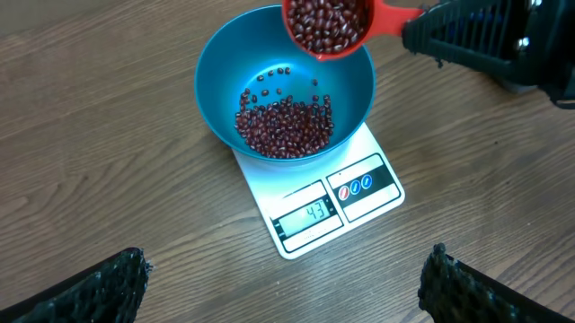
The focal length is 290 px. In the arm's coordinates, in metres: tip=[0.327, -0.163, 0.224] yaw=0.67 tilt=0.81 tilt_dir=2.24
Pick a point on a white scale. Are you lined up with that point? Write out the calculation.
White scale: at (265, 179)
Where the gripper would land if lowered straight down: (286, 269)
Offset right in the picture ≈ -0.024 m
Offset up in the picture ≈ 0.092 m
Picture right, in the arm's axes = (cos(yaw), sin(yaw)) = (cos(0.67), sin(0.67)) = (0.784, 0.621)
Picture up, in the arm's axes = (-sin(yaw), cos(yaw)) = (-0.621, 0.784)
Move = offset right × picture right + offset up × picture up = -0.024 × (0.784, 0.621) + 0.092 × (-0.621, 0.784) = (-0.076, 0.057) m
Target = tip + move = (0.327, -0.163) + (-0.076, 0.057) = (0.251, -0.106) m
Distance to move = √((-0.076)² + 0.057²) = 0.095 m
Lined up (within 0.02 m)? 0.095 ≥ 0.02, so no
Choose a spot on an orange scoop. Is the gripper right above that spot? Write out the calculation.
Orange scoop: at (328, 25)
Where the gripper would land if lowered straight down: (286, 269)
Offset right in the picture ≈ 0.025 m
Offset up in the picture ≈ 0.150 m
Picture right, in the arm's axes = (cos(yaw), sin(yaw)) = (cos(0.67), sin(0.67)) = (0.784, 0.621)
Picture up, in the arm's axes = (-sin(yaw), cos(yaw)) = (-0.621, 0.784)
Move = offset right × picture right + offset up × picture up = 0.025 × (0.784, 0.621) + 0.150 × (-0.621, 0.784) = (-0.074, 0.133) m
Target = tip + move = (0.327, -0.163) + (-0.074, 0.133) = (0.253, -0.030) m
Distance to move = √((-0.074)² + 0.133²) = 0.152 m
Lined up (within 0.02 m)? 0.152 ≥ 0.02, so no
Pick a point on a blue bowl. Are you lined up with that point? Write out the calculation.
Blue bowl: at (216, 81)
Where the gripper would land if lowered straight down: (286, 269)
Offset right in the picture ≈ -0.075 m
Offset up in the picture ≈ 0.182 m
Picture right, in the arm's axes = (cos(yaw), sin(yaw)) = (cos(0.67), sin(0.67)) = (0.784, 0.621)
Picture up, in the arm's axes = (-sin(yaw), cos(yaw)) = (-0.621, 0.784)
Move = offset right × picture right + offset up × picture up = -0.075 × (0.784, 0.621) + 0.182 × (-0.621, 0.784) = (-0.172, 0.096) m
Target = tip + move = (0.327, -0.163) + (-0.172, 0.096) = (0.155, -0.067) m
Distance to move = √((-0.172)² + 0.096²) = 0.197 m
Lined up (within 0.02 m)? 0.197 ≥ 0.02, so no
